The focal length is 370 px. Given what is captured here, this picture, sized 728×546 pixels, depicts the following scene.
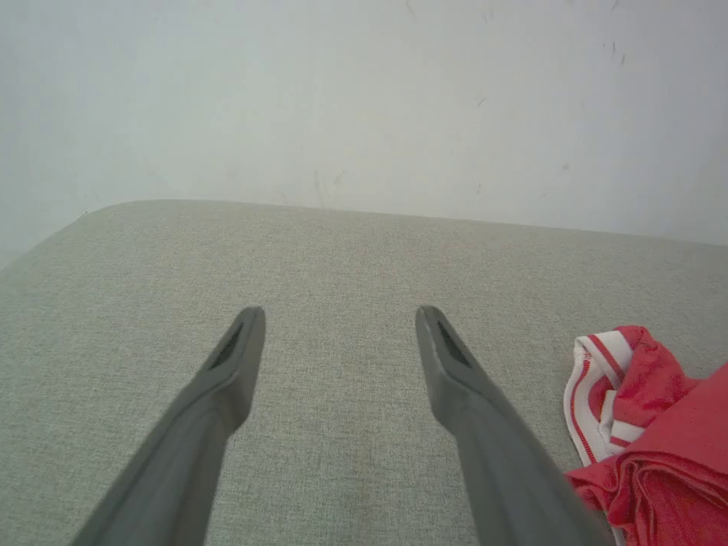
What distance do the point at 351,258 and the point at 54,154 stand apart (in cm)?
62.1

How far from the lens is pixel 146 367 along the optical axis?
0.742 feet

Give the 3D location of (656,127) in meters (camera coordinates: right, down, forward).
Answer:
(0.434, -0.217, 0.552)

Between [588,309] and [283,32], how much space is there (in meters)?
0.510

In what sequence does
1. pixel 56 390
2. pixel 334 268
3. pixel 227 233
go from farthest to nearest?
pixel 227 233 > pixel 334 268 > pixel 56 390

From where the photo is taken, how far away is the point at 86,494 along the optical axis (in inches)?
6.52

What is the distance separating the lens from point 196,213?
17.46 inches

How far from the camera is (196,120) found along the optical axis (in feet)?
1.906

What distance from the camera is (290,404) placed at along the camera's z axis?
208 millimetres

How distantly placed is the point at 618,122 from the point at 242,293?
1.937ft

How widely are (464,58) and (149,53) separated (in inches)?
17.75

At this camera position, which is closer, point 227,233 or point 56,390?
point 56,390

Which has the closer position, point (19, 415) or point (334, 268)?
point (19, 415)

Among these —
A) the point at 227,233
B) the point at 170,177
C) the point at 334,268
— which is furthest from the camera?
the point at 170,177

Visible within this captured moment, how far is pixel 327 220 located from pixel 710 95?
581 millimetres

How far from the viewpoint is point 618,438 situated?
0.187 metres

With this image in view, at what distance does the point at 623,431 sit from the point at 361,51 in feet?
1.744

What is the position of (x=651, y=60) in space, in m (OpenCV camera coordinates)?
(0.394, -0.292, 0.508)

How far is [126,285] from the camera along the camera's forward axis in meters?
0.301

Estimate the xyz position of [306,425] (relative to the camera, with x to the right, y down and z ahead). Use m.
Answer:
(-0.031, 0.084, 0.199)

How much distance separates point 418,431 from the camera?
0.199 m

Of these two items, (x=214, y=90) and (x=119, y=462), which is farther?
(x=214, y=90)

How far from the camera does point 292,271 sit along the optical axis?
1.060ft
